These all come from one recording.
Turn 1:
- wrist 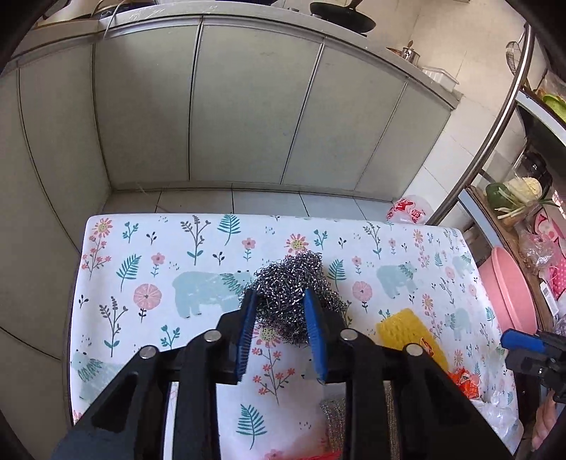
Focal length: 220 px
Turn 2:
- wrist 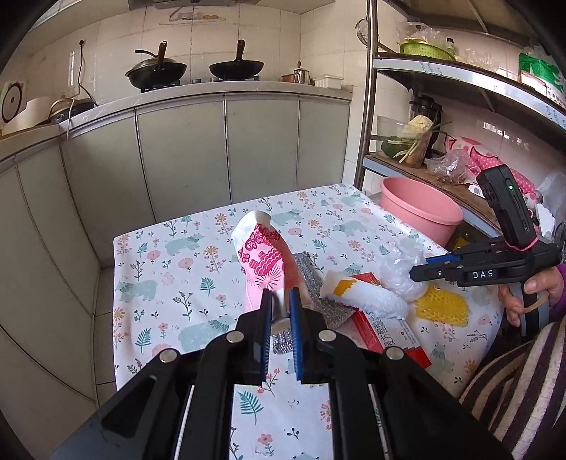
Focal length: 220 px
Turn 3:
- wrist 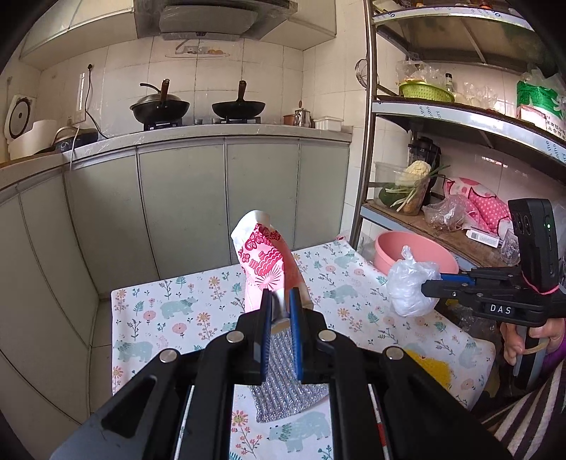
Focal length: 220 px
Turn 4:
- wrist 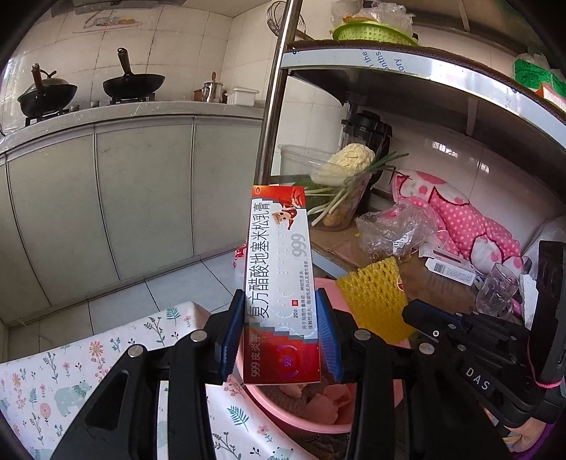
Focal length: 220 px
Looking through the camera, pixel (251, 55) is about 89.8 centimetres away.
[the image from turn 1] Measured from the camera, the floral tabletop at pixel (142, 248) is 15.3 centimetres away.
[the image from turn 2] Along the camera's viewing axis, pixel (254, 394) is 15.3 centimetres out.
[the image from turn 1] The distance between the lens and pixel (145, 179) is 76.1 centimetres.
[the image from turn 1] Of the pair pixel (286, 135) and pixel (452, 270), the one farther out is pixel (286, 135).
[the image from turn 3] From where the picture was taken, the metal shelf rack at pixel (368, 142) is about 67.9 centimetres away.
